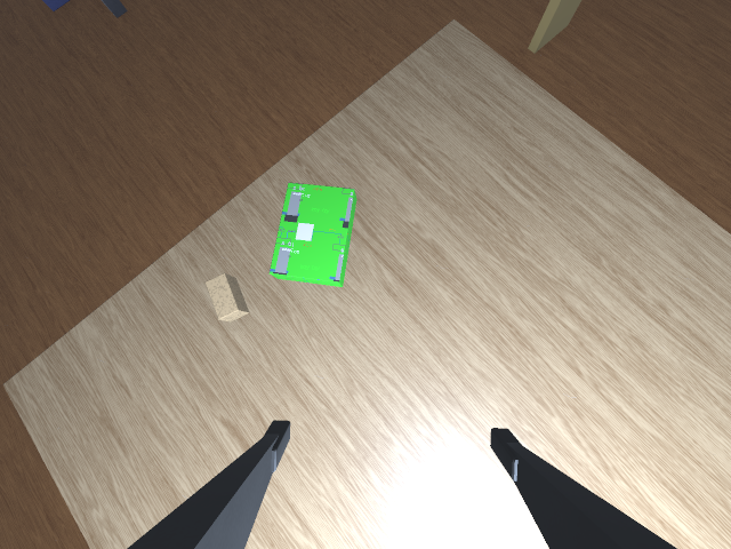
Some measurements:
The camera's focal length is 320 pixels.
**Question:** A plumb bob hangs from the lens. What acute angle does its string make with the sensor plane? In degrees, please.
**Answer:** 77°

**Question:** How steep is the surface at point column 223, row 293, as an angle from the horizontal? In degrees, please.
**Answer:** 0°

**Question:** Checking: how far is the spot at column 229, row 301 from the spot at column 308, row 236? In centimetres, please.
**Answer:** 14.9 cm

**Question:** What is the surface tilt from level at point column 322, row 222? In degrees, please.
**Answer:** 0°

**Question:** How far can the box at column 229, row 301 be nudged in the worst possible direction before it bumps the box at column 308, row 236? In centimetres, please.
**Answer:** 6.0 cm

